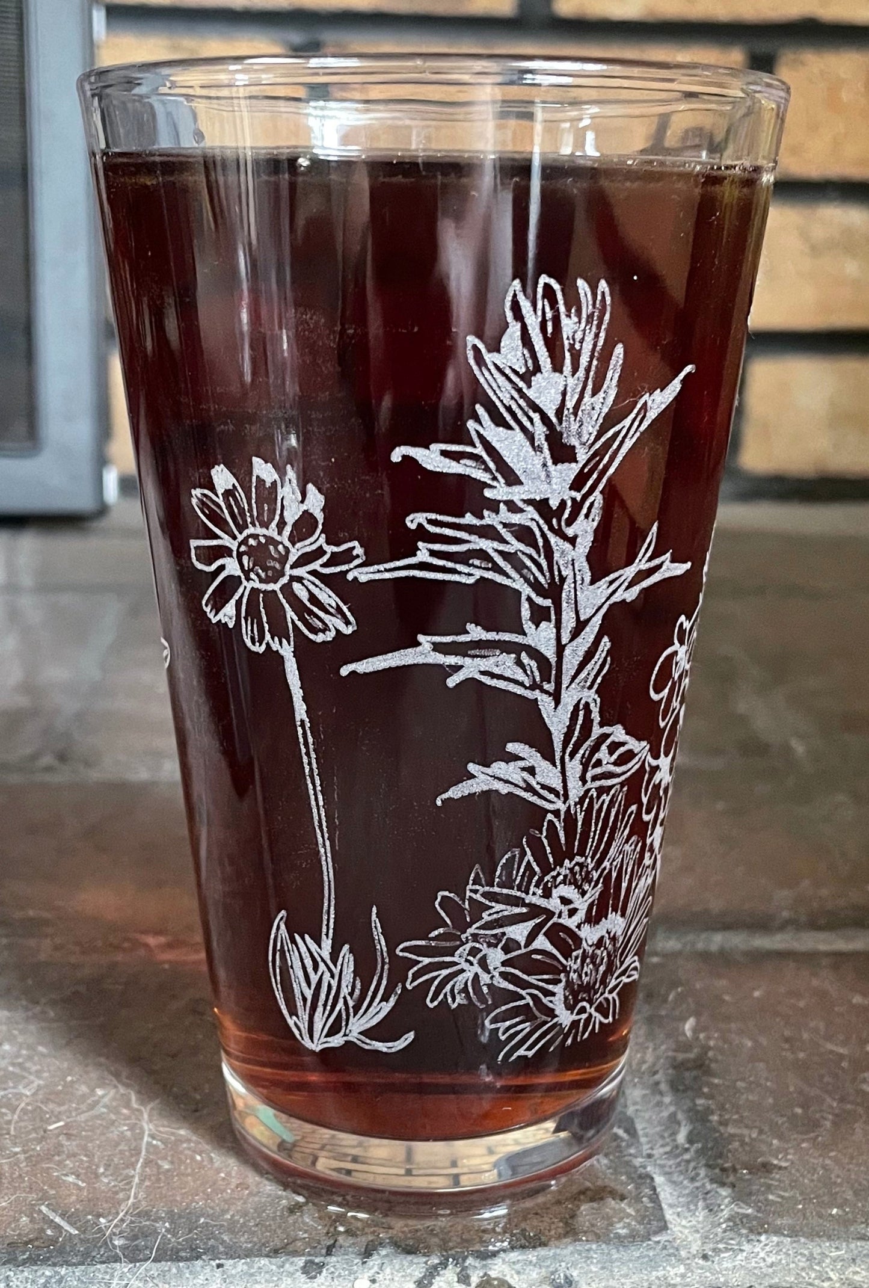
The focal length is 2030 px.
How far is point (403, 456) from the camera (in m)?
0.258
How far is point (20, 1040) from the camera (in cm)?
33.7
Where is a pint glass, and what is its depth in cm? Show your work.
Pixel: (429, 565)
Opposite edges: (421, 1192), (436, 63)
Span in the image = √((436 - 421)² + (1192 - 63)²) = 1129 px
Real span ≈ 15.0 cm
Distance = focal length × real span / span in the image = 2030 × 15.0 / 1129 = 27.0 cm
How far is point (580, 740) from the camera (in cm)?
27.9
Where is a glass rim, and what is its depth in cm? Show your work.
Pixel: (444, 76)
Opposite edges: (89, 71), (784, 81)
Span in the image = √((784 - 89)² + (81 - 71)²) = 695 px
Real span ≈ 8.7 cm
Distance = focal length × real span / span in the image = 2030 × 8.7 / 695 = 25.4 cm
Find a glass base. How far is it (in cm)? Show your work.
Pixel: (424, 1158)
Opposite edges: (246, 1150), (593, 1150)
Span in the image = 593 - 246 = 347 px
Real span ≈ 5.1 cm
Distance = focal length × real span / span in the image = 2030 × 5.1 / 347 = 29.8 cm
